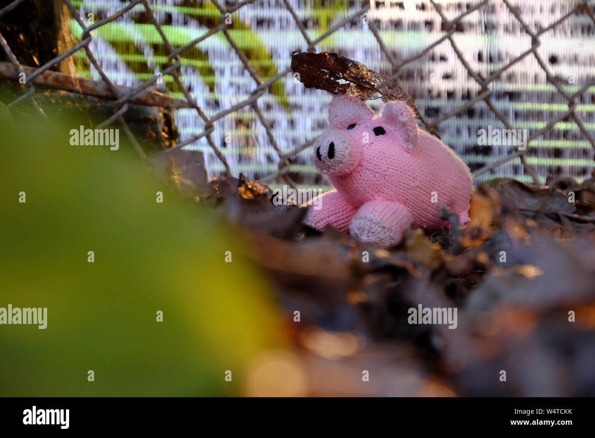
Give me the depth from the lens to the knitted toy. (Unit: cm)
Maybe 60.9 cm.
